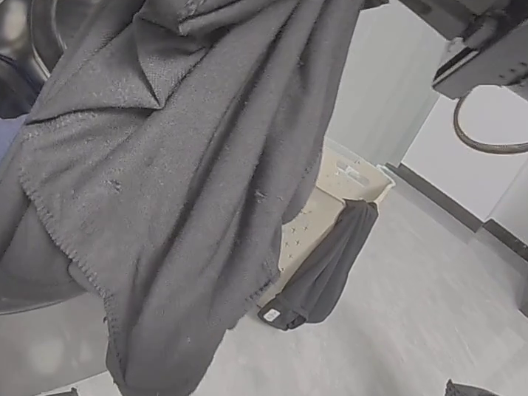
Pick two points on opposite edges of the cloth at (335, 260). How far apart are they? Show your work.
Physical span ≈ 33.6 cm
Edge pixels: (283, 329), (376, 207)
Span in pixels = √((376 - 283)² + (329 - 207)²) = 153 px
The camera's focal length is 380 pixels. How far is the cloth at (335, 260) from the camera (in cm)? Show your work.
Depth = focal length · physical span / span in pixels = 380 · 33.6 / 153 = 83.5 cm
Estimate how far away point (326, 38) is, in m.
0.138
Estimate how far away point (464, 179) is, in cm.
238.8
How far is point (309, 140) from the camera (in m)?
0.147
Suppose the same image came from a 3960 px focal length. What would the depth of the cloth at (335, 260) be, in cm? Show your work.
Depth = focal length · physical span / span in pixels = 3960 · 33.6 / 153 = 869.6 cm
